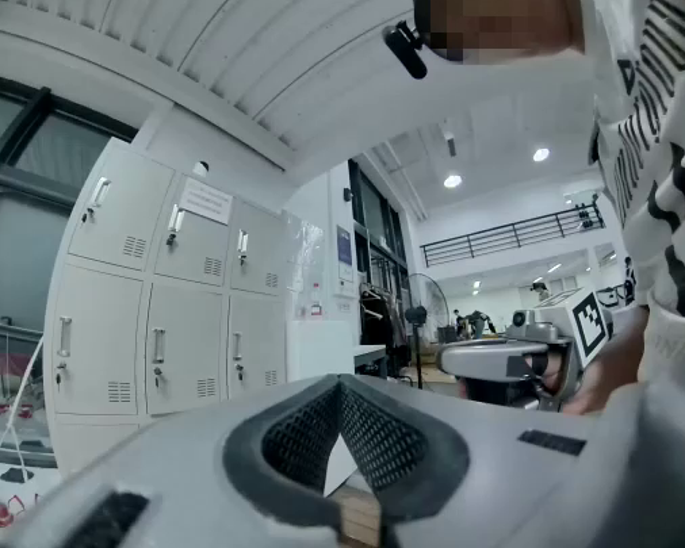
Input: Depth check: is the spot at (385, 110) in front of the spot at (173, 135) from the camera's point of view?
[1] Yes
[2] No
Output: [2] No
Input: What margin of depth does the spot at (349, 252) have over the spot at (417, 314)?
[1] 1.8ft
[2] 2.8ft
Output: [2] 2.8ft
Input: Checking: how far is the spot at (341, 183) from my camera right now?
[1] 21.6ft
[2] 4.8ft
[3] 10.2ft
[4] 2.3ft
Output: [3] 10.2ft
